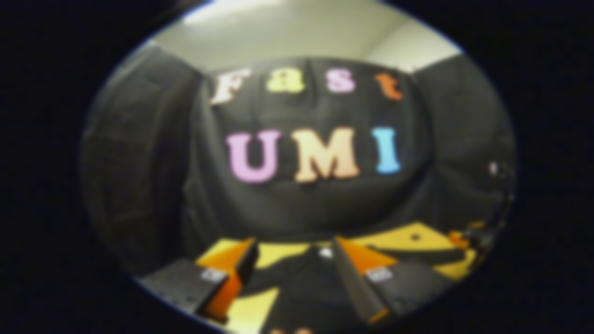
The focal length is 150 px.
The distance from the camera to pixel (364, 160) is 702 mm.
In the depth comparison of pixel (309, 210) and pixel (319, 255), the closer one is pixel (319, 255).
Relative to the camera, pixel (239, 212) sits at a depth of 736 mm.
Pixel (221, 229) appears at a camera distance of 750 mm.
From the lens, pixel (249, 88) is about 715 mm away.
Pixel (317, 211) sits 722 mm from the camera.
